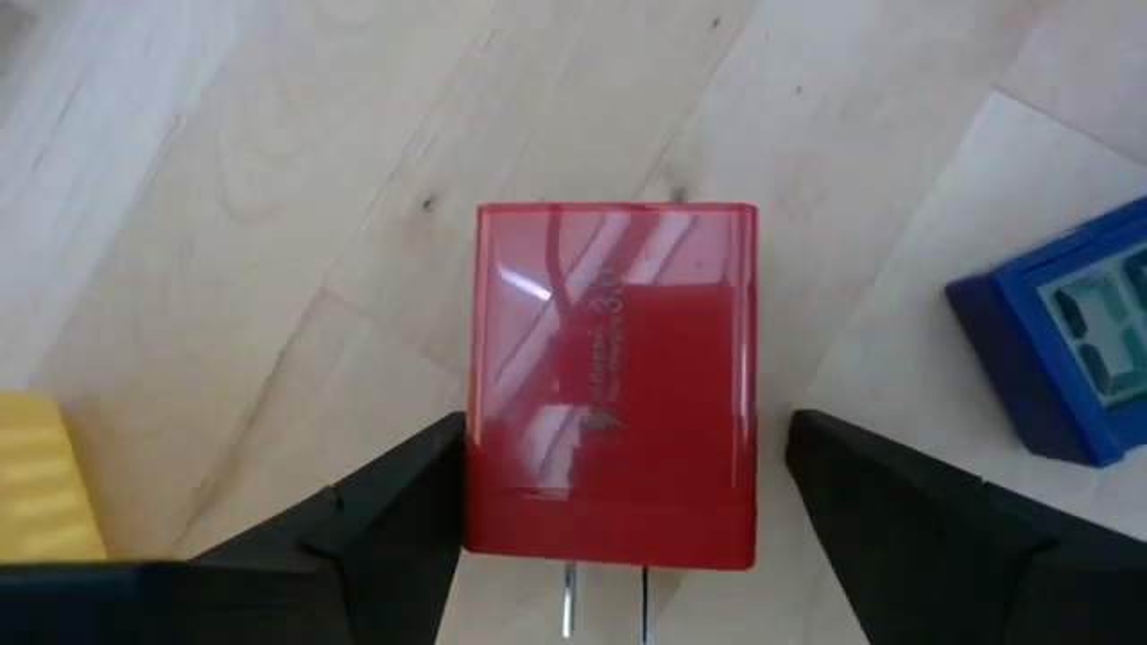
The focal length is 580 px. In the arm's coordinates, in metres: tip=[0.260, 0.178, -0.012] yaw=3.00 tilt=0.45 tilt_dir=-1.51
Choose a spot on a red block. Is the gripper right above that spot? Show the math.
Red block: pixel (610, 384)
Going straight down, the gripper lands at: (631, 430)
Error right in the image ~ -0.002 m
Error up in the image ~ 0.009 m
Image right, in the arm's axes = (cos(yaw), sin(yaw)) = (cos(3.00), sin(3.00)) = (-0.990, 0.141)
Image up, in the arm's axes = (-sin(yaw), cos(yaw)) = (-0.141, -0.990)
Move = error right * image right + error up * image up = -0.002 * (-0.990, 0.141) + 0.009 * (-0.141, -0.990) = (0.001, -0.009) m
Goal = tip + move = (0.260, 0.178) + (0.001, -0.009) = (0.261, 0.169) m
Distance to move = sqrt(0.001**2 + (-0.009)**2) = 0.009 m
Lined up (within 0.02 m)? 0.009 < 0.02, so yes
